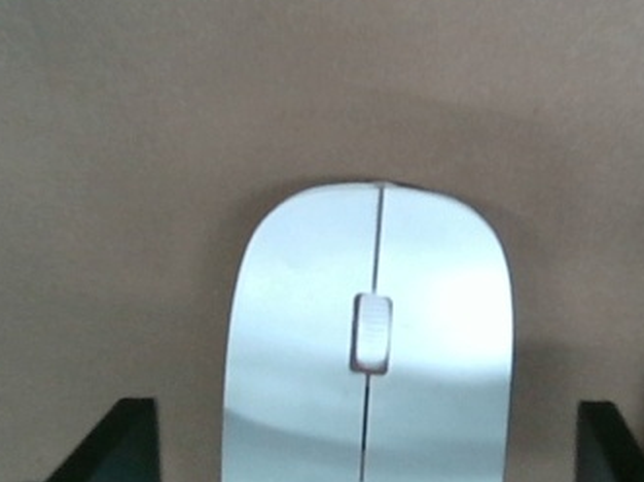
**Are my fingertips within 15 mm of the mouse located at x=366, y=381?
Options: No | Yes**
No

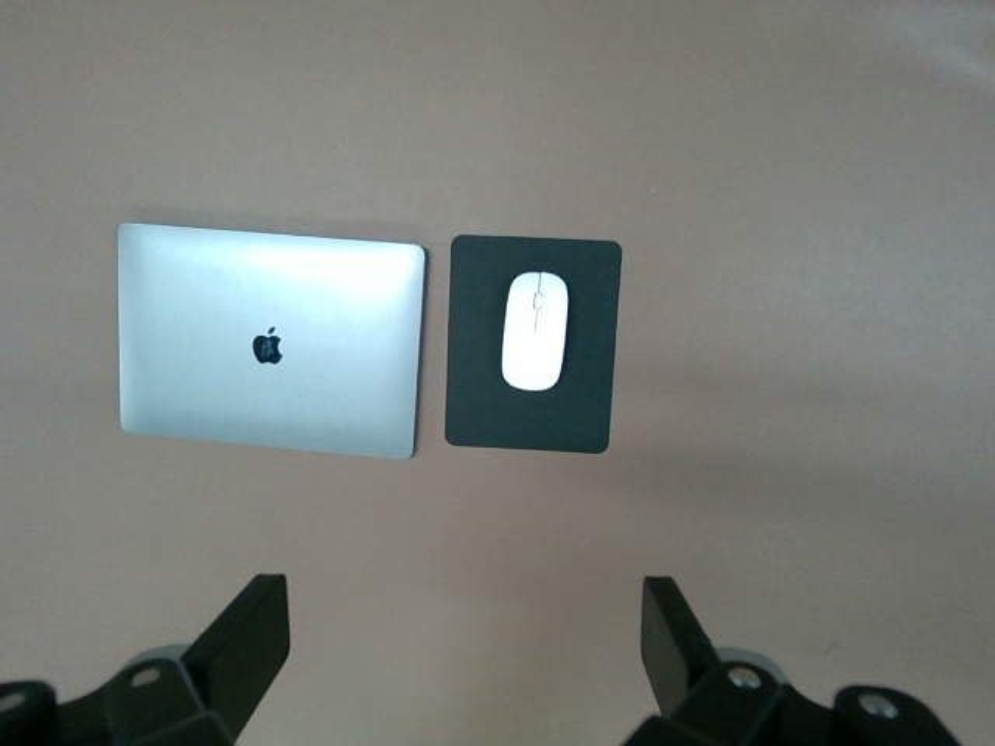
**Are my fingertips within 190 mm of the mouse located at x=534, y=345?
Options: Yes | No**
No

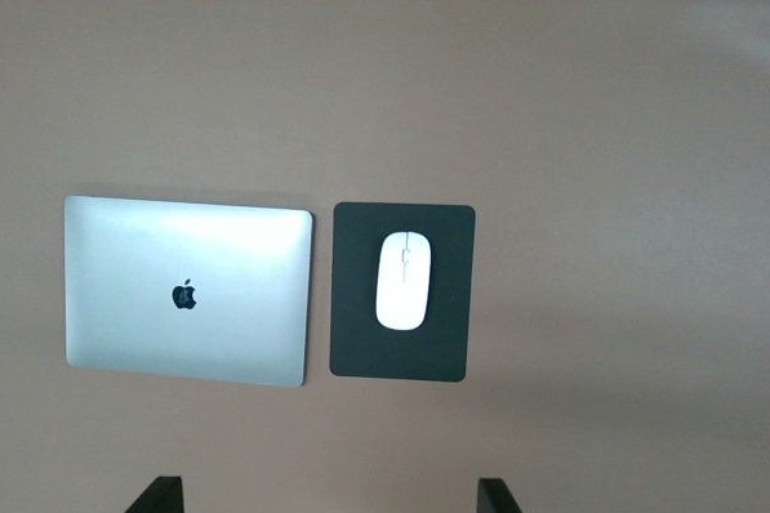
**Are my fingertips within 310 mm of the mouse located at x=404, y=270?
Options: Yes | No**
No

